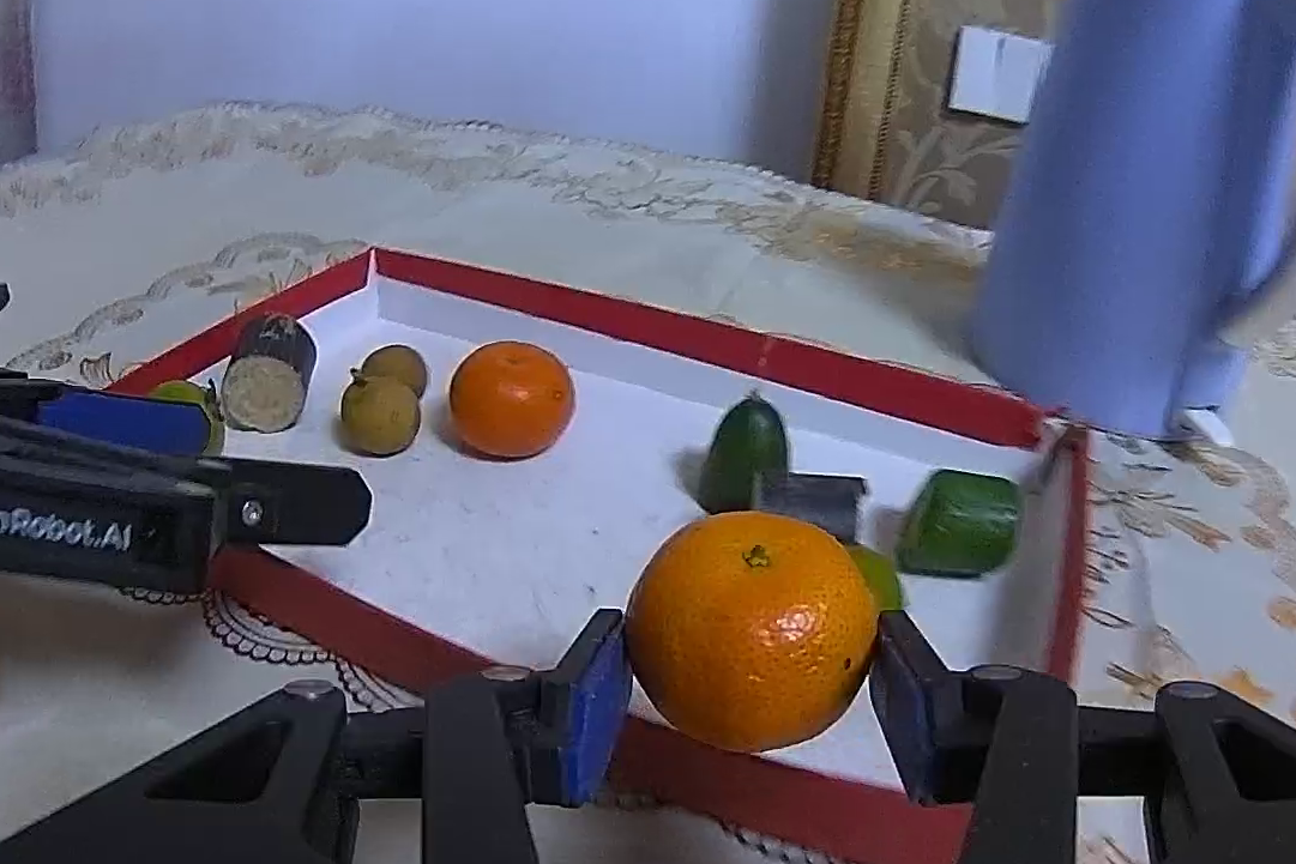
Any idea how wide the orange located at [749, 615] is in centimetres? 4 cm.
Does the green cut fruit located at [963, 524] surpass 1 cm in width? Yes.
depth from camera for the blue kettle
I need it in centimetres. 36 cm.
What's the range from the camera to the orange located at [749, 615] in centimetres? 13 cm.
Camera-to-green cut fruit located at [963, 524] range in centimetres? 27 cm.
